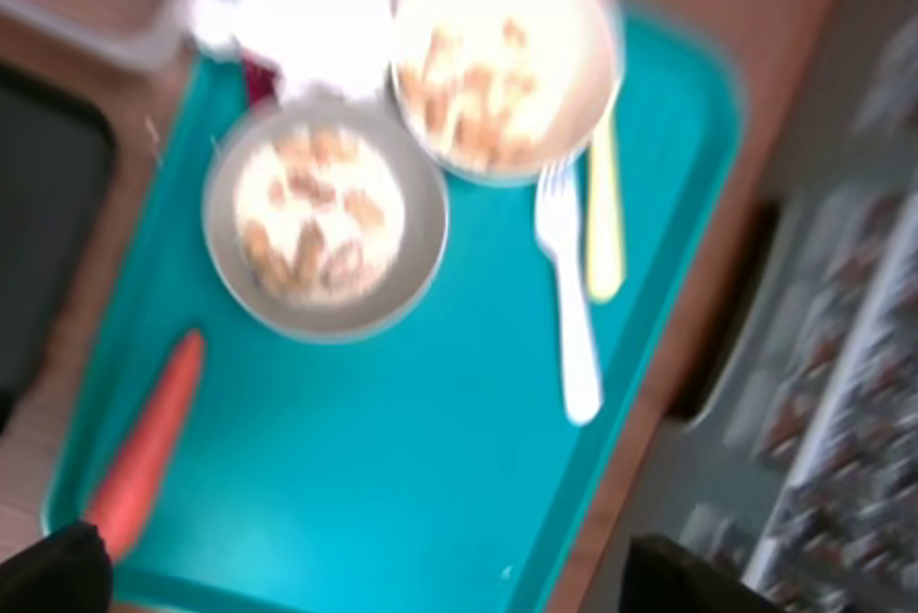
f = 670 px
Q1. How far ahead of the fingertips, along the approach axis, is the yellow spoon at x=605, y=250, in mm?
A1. 303mm

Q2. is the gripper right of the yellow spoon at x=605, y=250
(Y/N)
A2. N

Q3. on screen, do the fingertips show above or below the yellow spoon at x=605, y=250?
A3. below

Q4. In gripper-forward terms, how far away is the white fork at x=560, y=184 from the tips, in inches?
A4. 12.3in

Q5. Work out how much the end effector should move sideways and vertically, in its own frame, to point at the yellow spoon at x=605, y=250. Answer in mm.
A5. right by 141mm; down by 64mm

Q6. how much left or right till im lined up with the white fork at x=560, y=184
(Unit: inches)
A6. right by 4.4in

